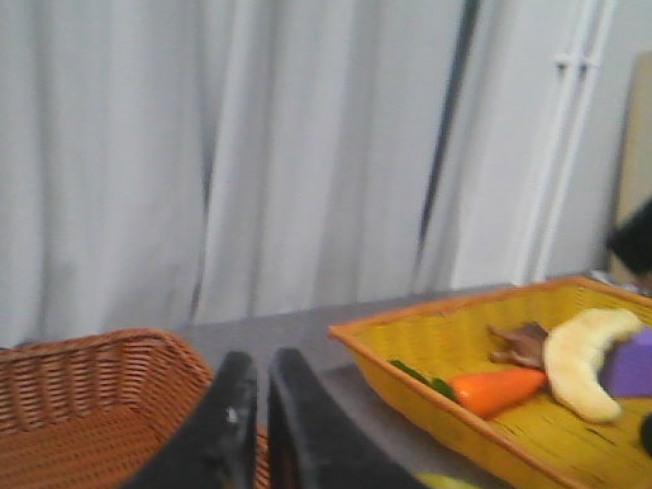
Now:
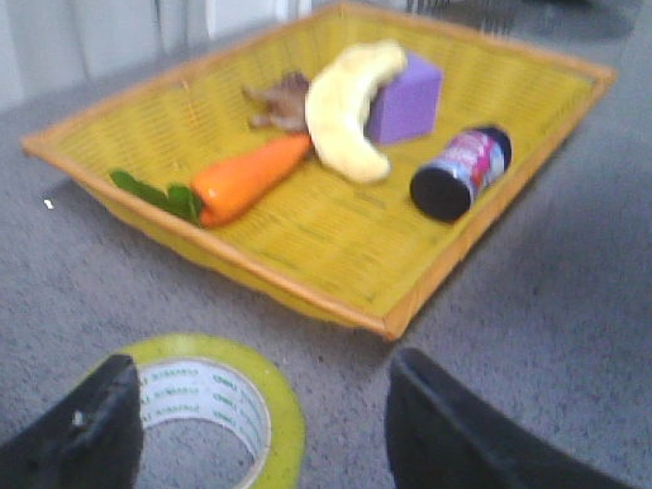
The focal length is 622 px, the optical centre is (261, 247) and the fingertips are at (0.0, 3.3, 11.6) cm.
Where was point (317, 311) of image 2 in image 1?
out of view
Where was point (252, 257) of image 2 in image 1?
[506, 435]
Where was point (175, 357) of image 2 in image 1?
out of view
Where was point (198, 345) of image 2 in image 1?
[462, 487]
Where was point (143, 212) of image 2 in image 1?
[419, 388]
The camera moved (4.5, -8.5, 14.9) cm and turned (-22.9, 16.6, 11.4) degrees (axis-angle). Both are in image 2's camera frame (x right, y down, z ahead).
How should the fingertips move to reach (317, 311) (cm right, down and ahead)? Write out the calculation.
Same point in image 1: out of view, so can't triangulate
Depth by eye ≈ 34.2 cm
Right of the camera = (x - centre x) · depth / focal length = (317 - 261) · 34.2 / 622 = 3.1 cm
Down from the camera = (y - centre y) · depth / focal length = (311 - 247) · 34.2 / 622 = 3.5 cm
Offset = (right, down, depth) - fingertips = (3.1, 3.5, 34.2) - (0.0, 3.3, 11.6) = (3.1, 0.2, 22.6) cm
Is that point where the fingertips would close? no
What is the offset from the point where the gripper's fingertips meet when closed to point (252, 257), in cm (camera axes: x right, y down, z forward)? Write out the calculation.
Same point in image 1: (506, 435)
Lens distortion: small
Corrected for the turn = (506, 435) rotated by (22.9, -16.6, -11.4) degrees = (315, 147)
Disparity in y = 147 - 257 = -110 px
Pixels from centre = 147 - 247 = -100 px
Depth = (focal length · move down - pixels from centre · move ahead) / disparity = (622 · (-8.5) - (-100) · 14.9) / (-110) = (-5287 - (-1490)) / (-110) = -3797 / (-110) = 34.5 cm
Right of the camera = (x - centre x) · depth / focal length = (252 - 261) · 34.5 / 622 = -0.5 cm
Down from the camera = (y - centre y) · depth / focal length = (257 - 247) · 34.5 / 622 = 0.6 cm
Offset = (right, down, depth) - fingertips = (-0.5, 0.6, 34.5) - (0.0, 3.3, 11.6) = (-0.5, -2.7, 22.9) cm
Is that point where the fingertips would close? no
